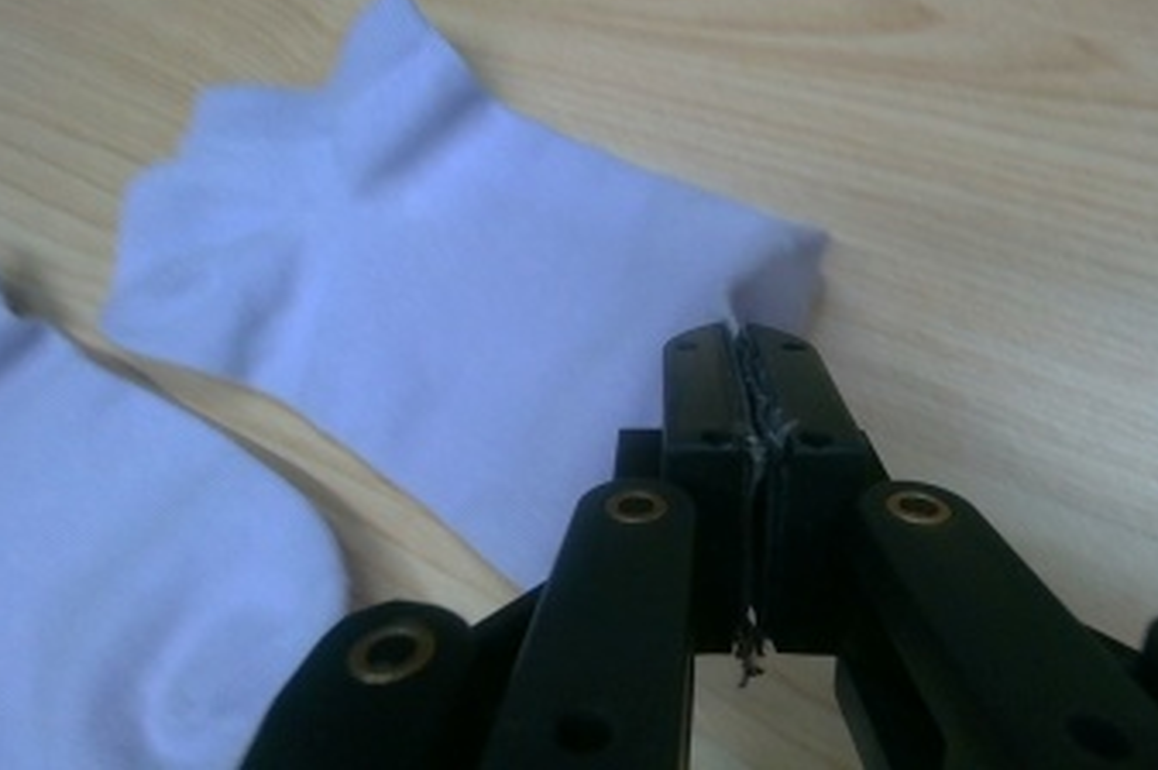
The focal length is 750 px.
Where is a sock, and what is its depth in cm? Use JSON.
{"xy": [403, 262], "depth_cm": 16.5}
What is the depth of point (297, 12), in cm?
19.7
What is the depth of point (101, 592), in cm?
14.6
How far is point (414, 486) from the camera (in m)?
0.148
